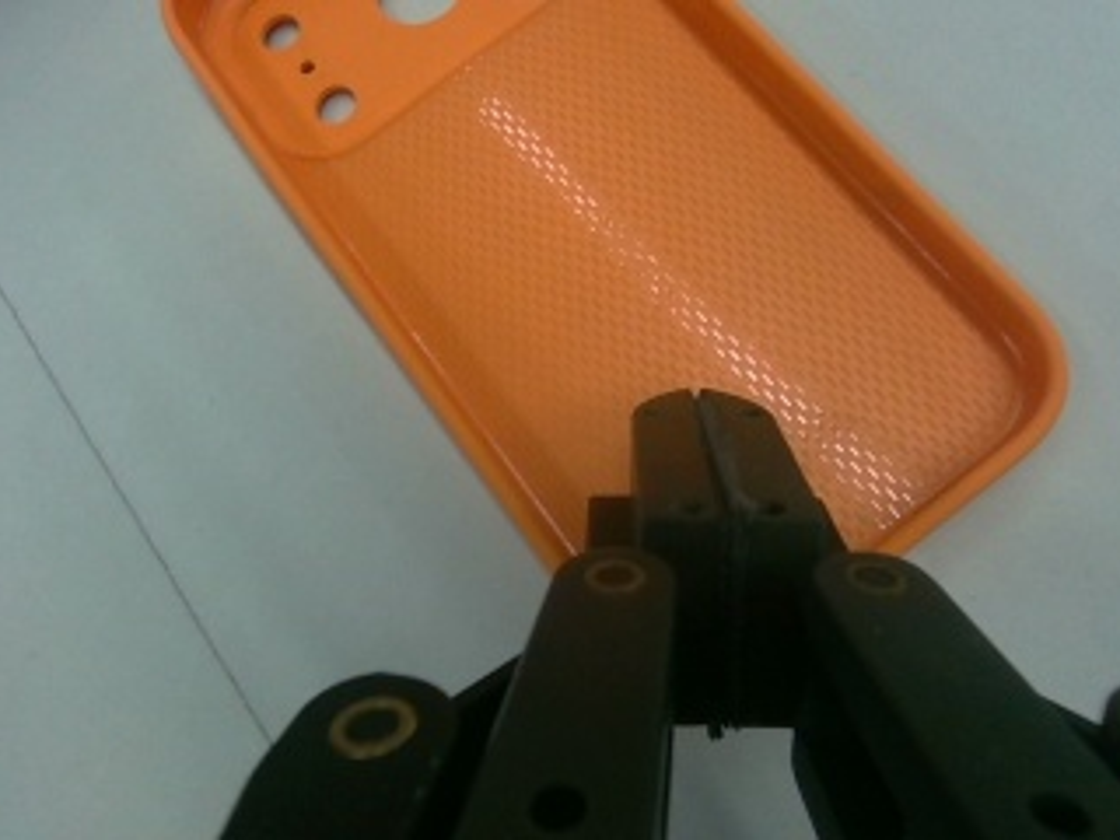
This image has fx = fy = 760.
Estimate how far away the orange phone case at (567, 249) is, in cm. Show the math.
Actual span ≈ 7.9 cm
Endpoints: (406, 367), (805, 77)
Span in pixels = √((805 - 406)² + (367 - 77)²) = 493 px
Depth = focal length × actual span / span in pixels = 760 × 7.9 / 493 = 12.2 cm
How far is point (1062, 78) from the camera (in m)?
0.120
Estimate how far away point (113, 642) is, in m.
0.122
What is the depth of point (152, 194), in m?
0.139
